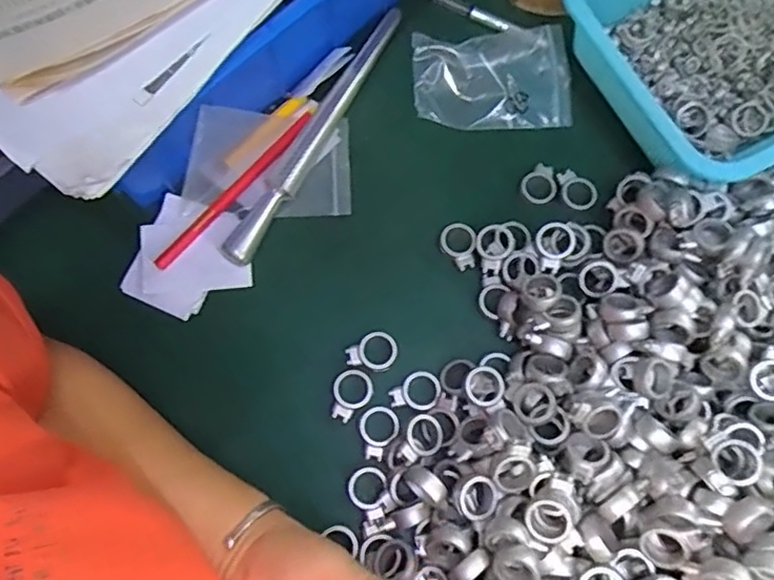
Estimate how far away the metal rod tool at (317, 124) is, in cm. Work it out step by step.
Opposite edges: (398, 9), (232, 260)
Actual size across the view ≈ 22.9 cm
Apparent size = √((398 - 232)² + (260 - 9)²) = 301 px
Focal length ≈ 610 px
Depth = focal length × actual size / apparent size = 610 × 22.9 / 301 = 46.4 cm
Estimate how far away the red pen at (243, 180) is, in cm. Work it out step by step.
Opposite edges: (287, 115), (163, 269)
Actual size across the view ≈ 14.8 cm
Apparent size = √((287 - 163)² + (269 - 115)²) = 198 px
Depth = focal length × actual size / apparent size = 610 × 14.8 / 198 = 45.6 cm
